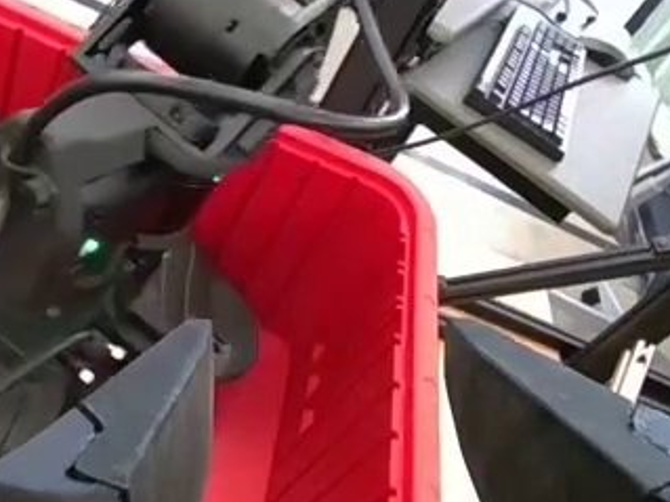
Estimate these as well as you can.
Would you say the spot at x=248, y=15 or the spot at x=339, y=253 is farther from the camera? Of the spot at x=248, y=15 and the spot at x=339, y=253, the one sitting further away is the spot at x=339, y=253.
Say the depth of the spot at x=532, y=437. The spot at x=532, y=437 has a depth from the camera of 8.2 centimetres.
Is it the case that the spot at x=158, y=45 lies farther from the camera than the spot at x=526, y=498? Yes
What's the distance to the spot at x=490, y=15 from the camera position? The spot at x=490, y=15 is at a depth of 110.9 centimetres.
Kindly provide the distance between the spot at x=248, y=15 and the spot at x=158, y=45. distance from the spot at x=248, y=15 to the spot at x=158, y=45 is roughly 4.2 centimetres
